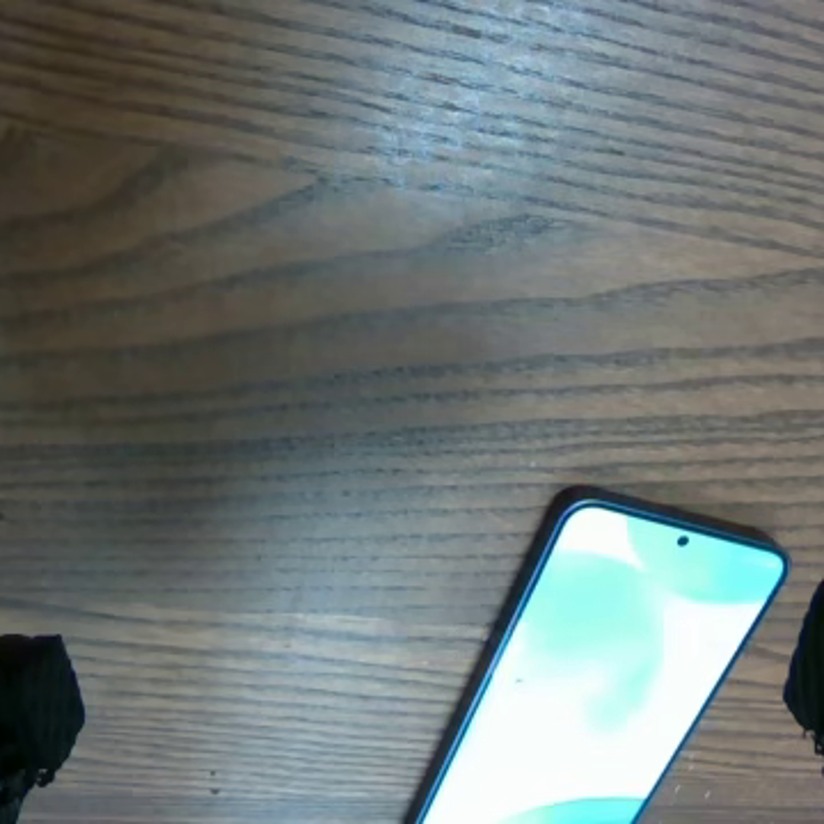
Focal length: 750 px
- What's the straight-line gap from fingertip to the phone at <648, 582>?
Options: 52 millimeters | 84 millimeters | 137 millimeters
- 137 millimeters
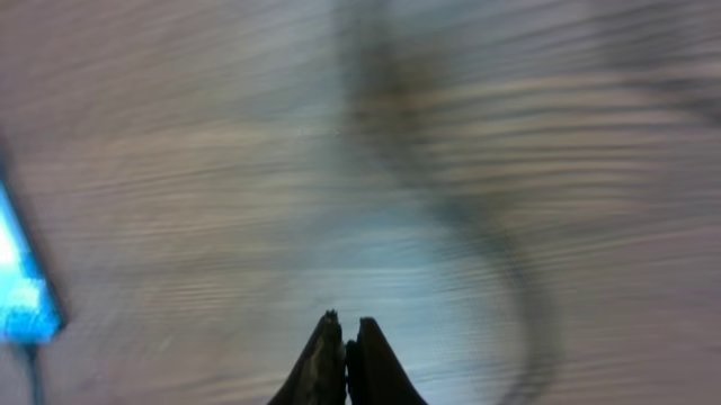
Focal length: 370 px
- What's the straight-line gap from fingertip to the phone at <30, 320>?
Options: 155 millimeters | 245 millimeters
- 245 millimeters
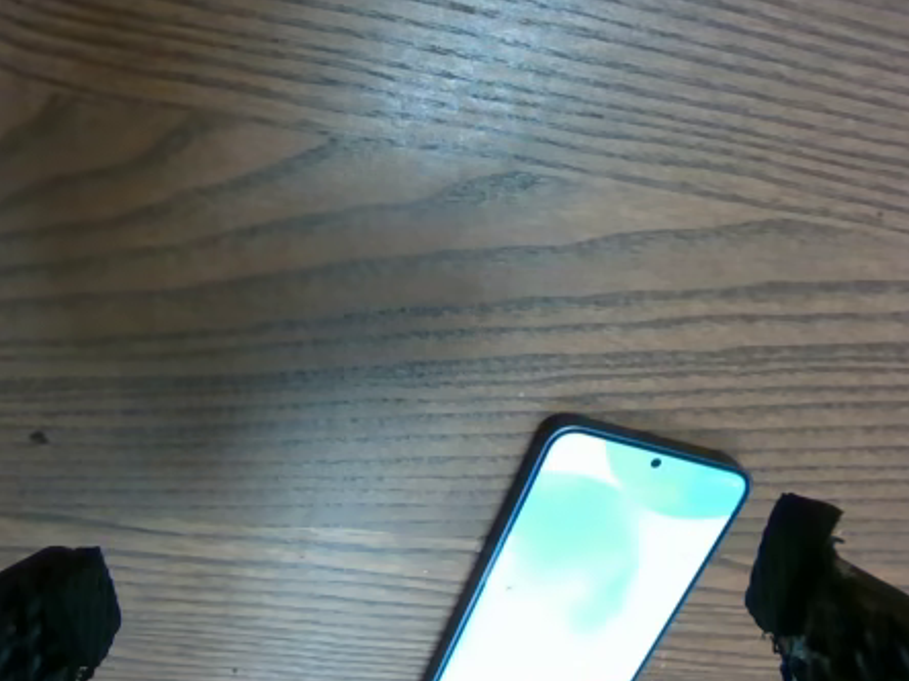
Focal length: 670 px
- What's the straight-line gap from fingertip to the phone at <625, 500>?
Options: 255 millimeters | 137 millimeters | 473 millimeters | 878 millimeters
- 137 millimeters
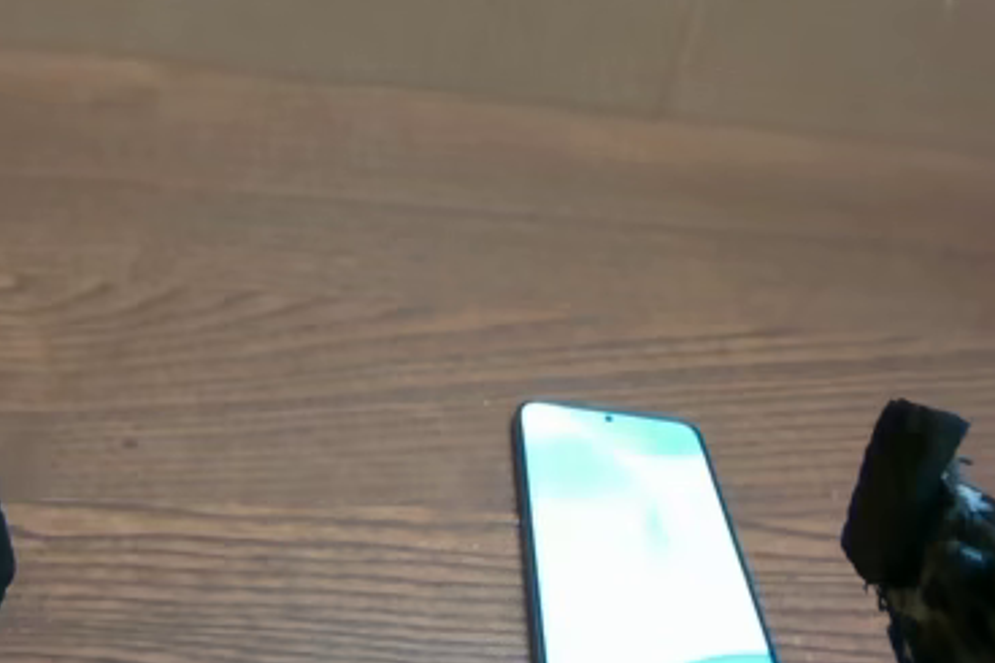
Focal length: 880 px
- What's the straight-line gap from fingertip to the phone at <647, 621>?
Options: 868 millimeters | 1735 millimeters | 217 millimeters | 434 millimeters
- 217 millimeters
